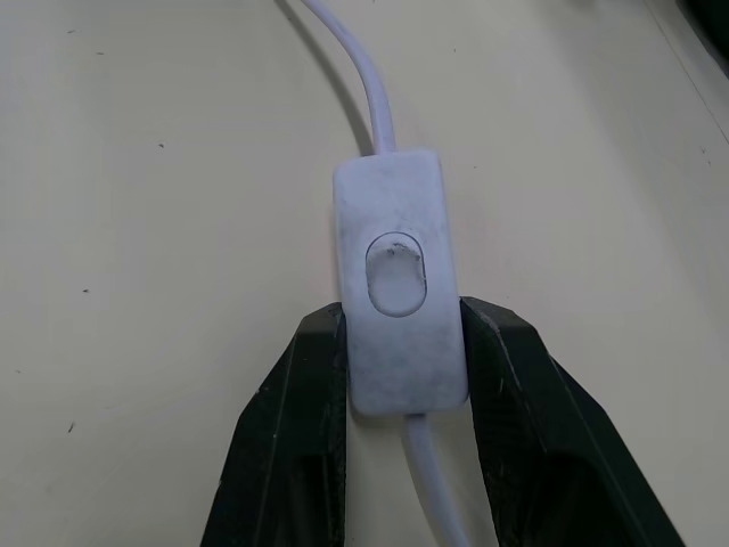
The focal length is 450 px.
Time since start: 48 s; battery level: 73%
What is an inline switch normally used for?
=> It is used to turn a lamp or other device on and off.
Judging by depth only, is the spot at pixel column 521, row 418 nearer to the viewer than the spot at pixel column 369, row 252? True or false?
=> true
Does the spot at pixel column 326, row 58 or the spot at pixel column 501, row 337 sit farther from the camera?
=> the spot at pixel column 326, row 58
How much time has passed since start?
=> 48 s
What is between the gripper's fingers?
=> a white inline cord switch
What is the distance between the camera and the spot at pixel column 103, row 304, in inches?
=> 3.9 inches
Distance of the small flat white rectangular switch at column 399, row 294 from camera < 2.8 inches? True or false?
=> false
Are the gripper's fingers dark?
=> yes, they are dark
